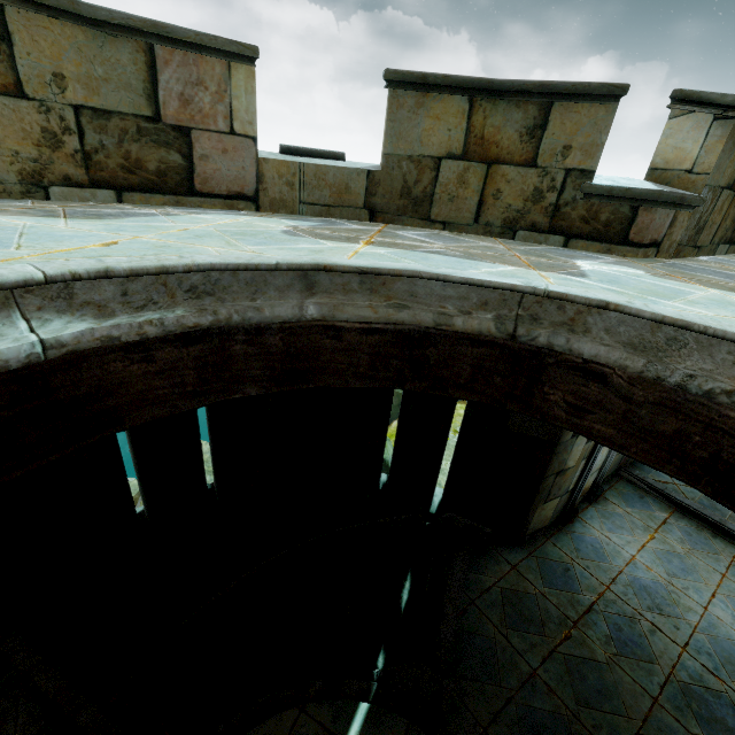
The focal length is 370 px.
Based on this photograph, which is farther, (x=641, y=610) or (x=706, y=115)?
(x=641, y=610)

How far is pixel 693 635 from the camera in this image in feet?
15.9

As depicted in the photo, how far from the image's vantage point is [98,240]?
6.52ft

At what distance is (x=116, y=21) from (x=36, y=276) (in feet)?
10.4

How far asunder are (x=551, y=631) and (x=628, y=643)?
97 cm

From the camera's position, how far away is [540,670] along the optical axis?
14.2ft

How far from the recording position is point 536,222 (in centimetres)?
397

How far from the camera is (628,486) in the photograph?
7.35 meters

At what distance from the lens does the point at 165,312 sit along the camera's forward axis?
4.83ft

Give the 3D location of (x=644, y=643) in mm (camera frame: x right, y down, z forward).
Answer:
(3549, 3535, 4703)

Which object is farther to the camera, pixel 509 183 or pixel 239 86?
pixel 509 183

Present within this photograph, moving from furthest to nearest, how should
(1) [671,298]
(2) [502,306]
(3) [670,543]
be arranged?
(3) [670,543] > (1) [671,298] > (2) [502,306]

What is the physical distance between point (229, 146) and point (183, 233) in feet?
6.08

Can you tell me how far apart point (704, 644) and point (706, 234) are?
5.22 m

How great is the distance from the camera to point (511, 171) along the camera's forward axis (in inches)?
152

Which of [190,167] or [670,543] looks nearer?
[190,167]

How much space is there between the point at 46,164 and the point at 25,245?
2041 millimetres

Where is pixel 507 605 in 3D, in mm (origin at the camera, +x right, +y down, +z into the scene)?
(1882, 3214, 4957)

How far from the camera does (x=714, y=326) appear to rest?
147 cm

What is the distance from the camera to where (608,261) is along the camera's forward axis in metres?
3.37

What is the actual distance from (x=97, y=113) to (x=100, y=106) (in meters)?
0.07

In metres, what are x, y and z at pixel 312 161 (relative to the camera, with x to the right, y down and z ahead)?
(-0.61, -2.30, 4.10)

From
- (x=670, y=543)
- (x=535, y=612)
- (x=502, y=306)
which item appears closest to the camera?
(x=502, y=306)
